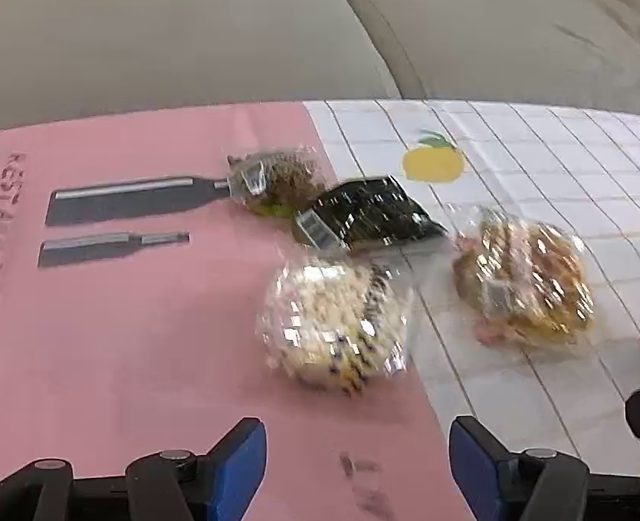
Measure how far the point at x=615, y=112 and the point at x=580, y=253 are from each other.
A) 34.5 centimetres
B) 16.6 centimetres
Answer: A
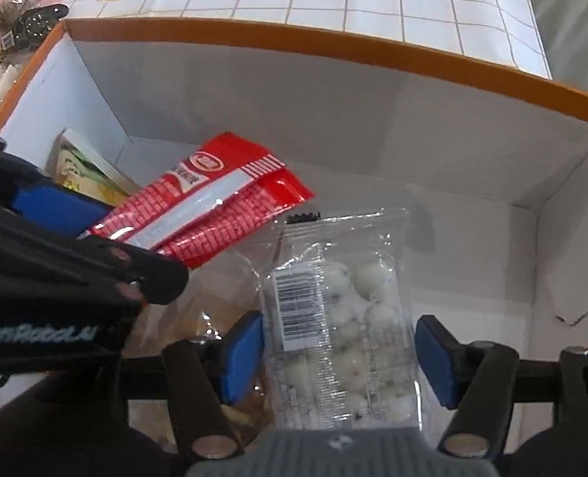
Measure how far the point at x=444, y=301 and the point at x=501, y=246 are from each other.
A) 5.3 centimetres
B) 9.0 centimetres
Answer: A
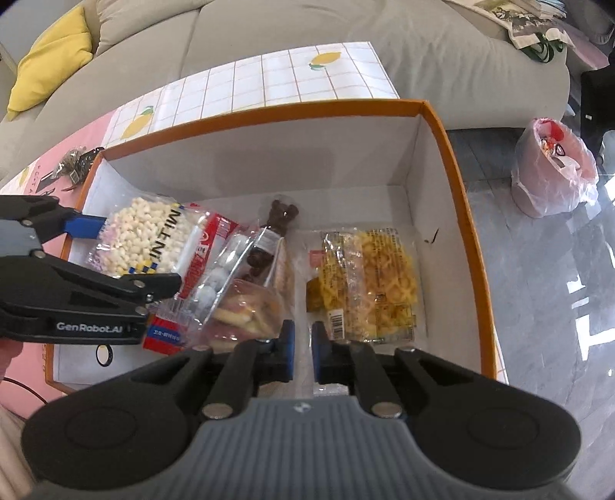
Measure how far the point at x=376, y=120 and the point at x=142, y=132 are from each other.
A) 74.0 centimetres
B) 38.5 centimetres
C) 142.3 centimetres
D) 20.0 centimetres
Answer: B
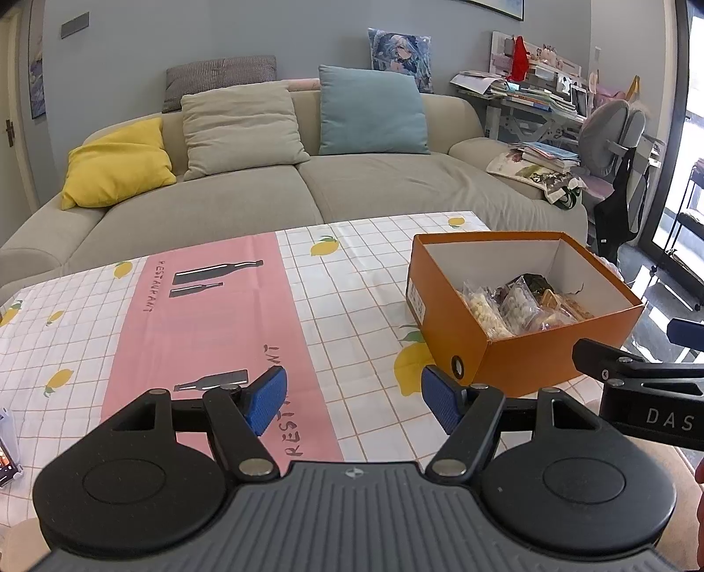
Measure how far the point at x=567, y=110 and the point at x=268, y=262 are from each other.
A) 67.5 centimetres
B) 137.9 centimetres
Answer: B
